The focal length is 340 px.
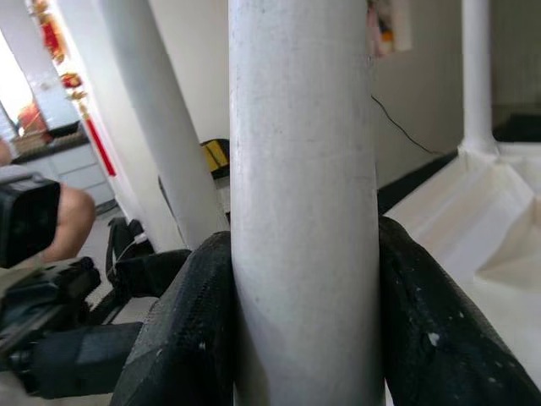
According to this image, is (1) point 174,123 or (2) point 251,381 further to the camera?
(1) point 174,123

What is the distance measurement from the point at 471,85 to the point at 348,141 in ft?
1.771

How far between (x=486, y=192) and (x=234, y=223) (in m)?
0.510

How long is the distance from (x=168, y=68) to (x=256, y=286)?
0.190 m

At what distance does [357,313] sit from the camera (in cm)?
6.6

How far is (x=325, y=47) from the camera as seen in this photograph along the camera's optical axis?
6.7 centimetres

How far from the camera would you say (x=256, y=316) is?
0.067m

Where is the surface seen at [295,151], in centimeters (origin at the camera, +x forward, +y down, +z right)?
(6.5, -0.9, 0.5)

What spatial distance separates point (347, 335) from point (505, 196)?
0.491 meters

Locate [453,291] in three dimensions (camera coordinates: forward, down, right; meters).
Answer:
(0.061, 0.017, 0.033)

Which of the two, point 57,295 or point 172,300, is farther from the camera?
point 57,295

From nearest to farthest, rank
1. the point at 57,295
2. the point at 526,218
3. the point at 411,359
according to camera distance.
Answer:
the point at 411,359
the point at 57,295
the point at 526,218

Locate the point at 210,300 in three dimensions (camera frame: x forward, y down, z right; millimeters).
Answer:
(62, 19, -11)

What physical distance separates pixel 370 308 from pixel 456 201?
46.6 cm

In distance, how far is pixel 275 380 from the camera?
66mm

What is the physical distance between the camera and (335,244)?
0.215 feet

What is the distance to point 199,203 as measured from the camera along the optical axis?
0.232 meters

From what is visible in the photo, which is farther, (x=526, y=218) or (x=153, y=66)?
(x=526, y=218)

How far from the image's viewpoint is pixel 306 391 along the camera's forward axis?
0.216 ft

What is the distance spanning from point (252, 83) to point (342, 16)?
0.89 inches

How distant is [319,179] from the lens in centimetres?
6.5

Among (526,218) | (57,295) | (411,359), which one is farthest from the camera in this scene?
(526,218)

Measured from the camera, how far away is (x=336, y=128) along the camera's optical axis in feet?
0.217
